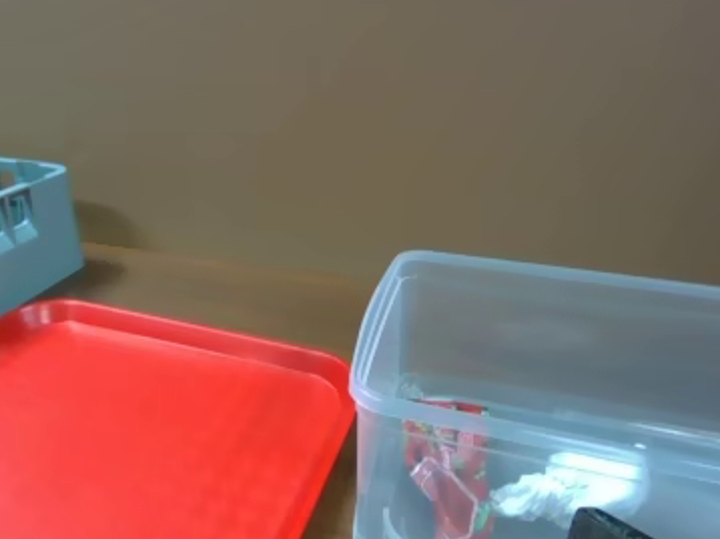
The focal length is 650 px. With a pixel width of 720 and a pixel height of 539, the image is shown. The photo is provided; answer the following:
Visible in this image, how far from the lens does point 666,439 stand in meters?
0.436

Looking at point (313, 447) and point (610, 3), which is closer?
point (313, 447)

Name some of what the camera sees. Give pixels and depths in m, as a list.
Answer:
- tub [618,421]: 0.449 m

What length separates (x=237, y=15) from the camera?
0.572 meters

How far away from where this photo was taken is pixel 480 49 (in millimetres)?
548

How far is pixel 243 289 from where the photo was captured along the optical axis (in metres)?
0.604

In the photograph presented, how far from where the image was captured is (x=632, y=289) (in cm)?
41.2

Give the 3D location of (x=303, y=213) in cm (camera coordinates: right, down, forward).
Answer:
(-5.6, -5.4, 63.0)

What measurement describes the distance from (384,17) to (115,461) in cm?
40.6

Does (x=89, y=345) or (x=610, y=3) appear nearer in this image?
(x=89, y=345)

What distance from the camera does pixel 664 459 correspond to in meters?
0.261

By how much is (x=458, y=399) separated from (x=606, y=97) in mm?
267

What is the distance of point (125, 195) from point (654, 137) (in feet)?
1.586

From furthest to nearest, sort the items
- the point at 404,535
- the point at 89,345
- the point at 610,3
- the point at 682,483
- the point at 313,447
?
the point at 610,3
the point at 89,345
the point at 313,447
the point at 404,535
the point at 682,483

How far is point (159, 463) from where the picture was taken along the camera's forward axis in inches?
14.46

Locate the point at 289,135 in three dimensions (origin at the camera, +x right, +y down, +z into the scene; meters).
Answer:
(-0.066, -0.123, 0.603)

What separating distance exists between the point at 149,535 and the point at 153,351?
19.0cm

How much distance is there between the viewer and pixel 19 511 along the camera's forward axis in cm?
31.9
